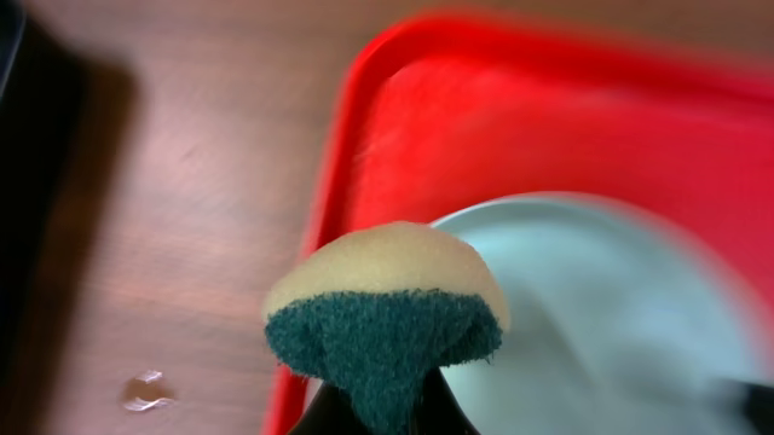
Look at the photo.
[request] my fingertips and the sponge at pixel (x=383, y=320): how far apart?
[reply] 3.2 centimeters.
